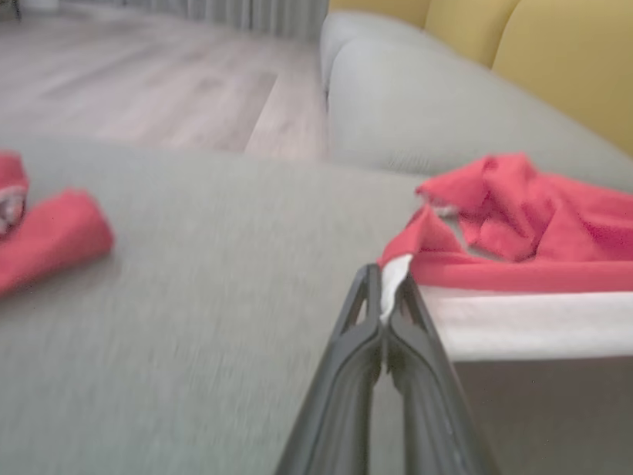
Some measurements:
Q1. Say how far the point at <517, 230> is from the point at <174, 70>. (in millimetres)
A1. 2024 mm

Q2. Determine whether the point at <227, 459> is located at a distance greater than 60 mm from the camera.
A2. Yes

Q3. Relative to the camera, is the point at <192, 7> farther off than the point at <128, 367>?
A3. Yes

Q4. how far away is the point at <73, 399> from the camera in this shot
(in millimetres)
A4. 147 mm

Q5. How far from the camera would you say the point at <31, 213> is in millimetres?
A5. 200 mm

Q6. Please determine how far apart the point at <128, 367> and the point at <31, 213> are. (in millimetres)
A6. 97 mm

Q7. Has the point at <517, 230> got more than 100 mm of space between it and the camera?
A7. Yes

